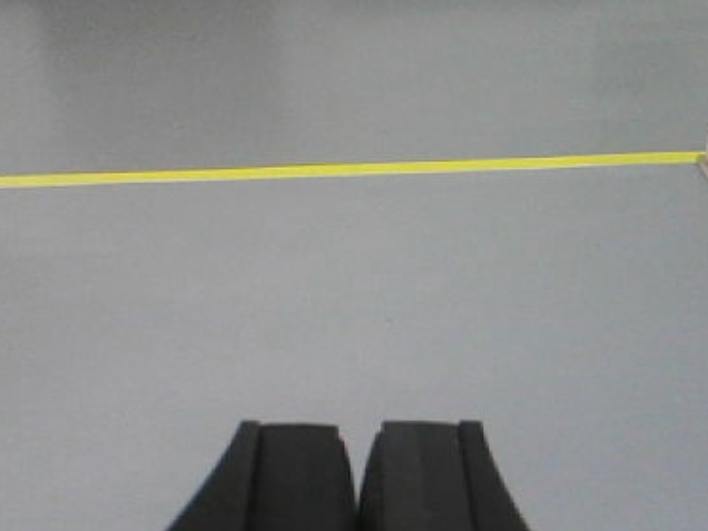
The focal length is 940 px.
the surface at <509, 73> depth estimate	2.52 m.
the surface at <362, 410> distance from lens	1.44 m.
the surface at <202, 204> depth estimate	2.00 m.
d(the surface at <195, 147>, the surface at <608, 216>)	0.98 m.
